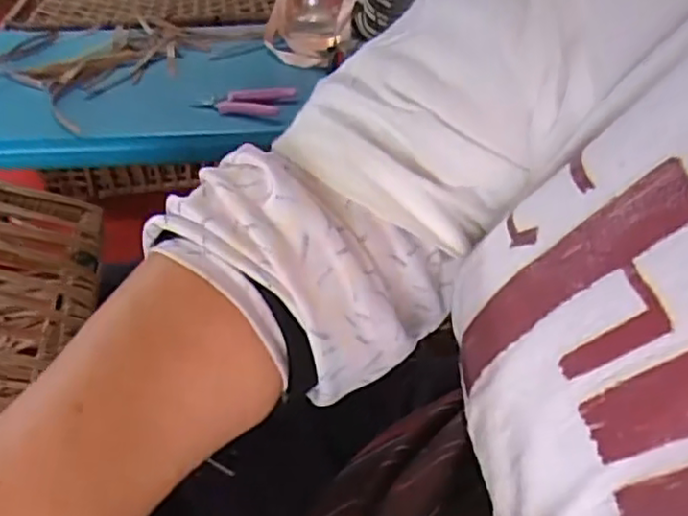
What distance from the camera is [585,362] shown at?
0.19 meters

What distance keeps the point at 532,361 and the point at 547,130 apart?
76 mm

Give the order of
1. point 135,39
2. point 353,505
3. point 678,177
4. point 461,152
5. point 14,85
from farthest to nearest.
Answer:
point 135,39 > point 14,85 > point 353,505 > point 461,152 > point 678,177

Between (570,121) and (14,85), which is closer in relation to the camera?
(570,121)

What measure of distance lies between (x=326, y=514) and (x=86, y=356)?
32.1 centimetres

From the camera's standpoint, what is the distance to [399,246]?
10.03 inches

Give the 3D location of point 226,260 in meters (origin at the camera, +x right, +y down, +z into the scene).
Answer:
(-0.040, 0.001, 0.229)

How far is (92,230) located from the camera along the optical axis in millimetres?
525

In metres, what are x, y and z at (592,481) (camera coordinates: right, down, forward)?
(0.066, 0.060, 0.185)

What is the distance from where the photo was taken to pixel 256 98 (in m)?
0.93

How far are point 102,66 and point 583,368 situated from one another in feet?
3.42

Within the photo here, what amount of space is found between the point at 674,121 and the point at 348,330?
12.4 cm

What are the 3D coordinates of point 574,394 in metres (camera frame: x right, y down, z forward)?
(0.064, 0.038, 0.192)

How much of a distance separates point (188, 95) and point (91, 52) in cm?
27.8

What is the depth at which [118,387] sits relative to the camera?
0.21 m

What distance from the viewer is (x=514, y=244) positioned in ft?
0.72

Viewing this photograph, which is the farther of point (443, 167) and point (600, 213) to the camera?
point (443, 167)

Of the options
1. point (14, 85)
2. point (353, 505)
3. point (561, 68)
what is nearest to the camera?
point (561, 68)

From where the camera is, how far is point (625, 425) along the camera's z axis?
0.18 metres

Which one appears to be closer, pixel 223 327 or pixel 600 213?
pixel 600 213

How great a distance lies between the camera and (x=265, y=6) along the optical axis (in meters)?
1.35

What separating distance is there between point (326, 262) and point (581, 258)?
0.273ft

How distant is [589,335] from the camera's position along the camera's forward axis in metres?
0.19
